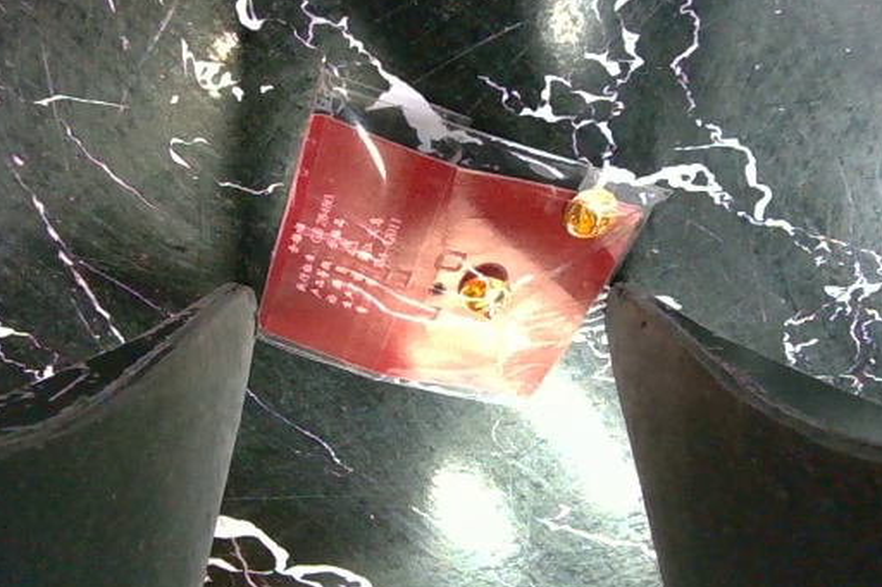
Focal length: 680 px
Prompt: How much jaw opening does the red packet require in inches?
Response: 2.7

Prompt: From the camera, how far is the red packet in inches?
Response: 5.4

